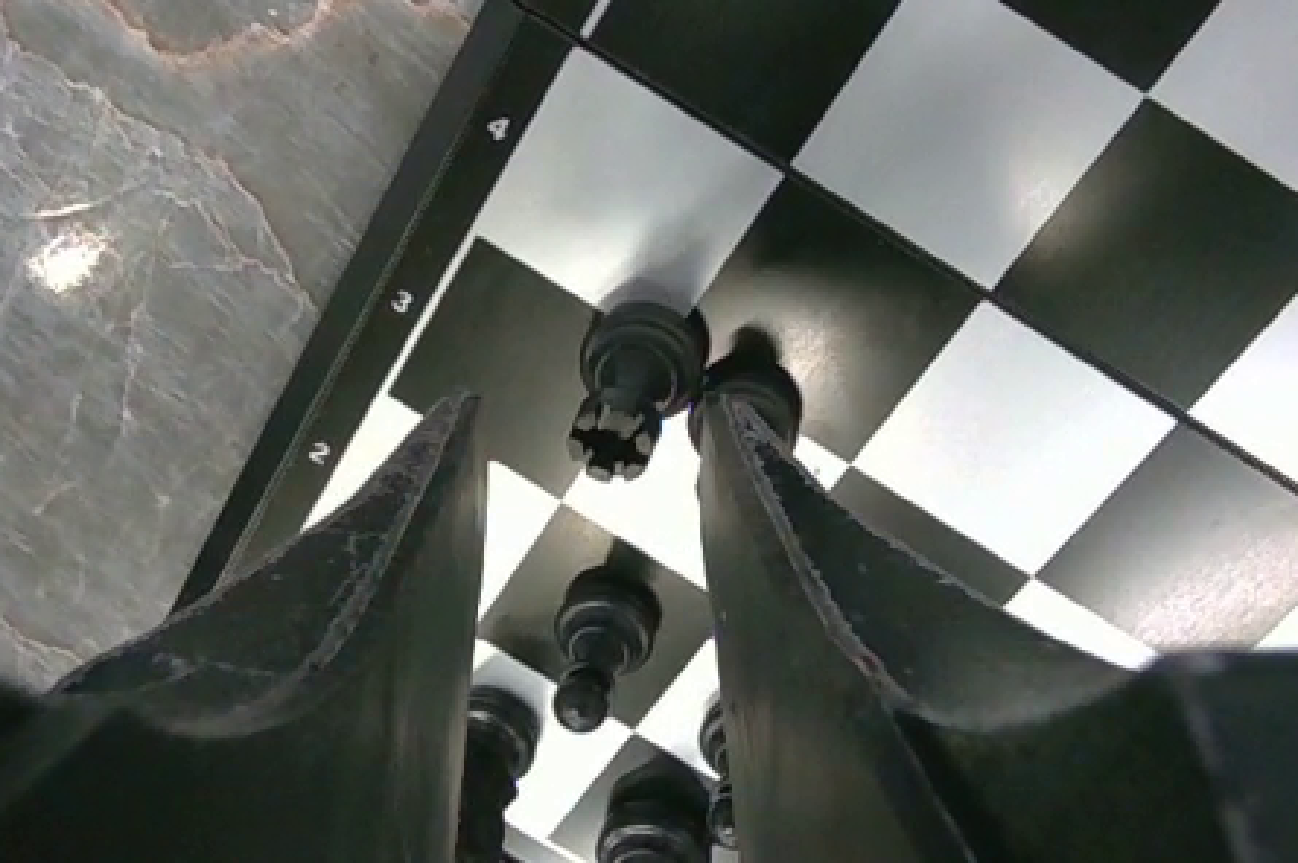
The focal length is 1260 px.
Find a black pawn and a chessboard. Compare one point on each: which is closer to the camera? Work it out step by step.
Black pawn: at (608, 616), depth: about 19.5 cm
Chessboard: at (1054, 62), depth: about 15.6 cm
Comparison: 15.6 < 19.5
Closer to the camera: chessboard
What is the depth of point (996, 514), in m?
0.181
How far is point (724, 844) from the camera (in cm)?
21.1
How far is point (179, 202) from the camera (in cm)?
20.8
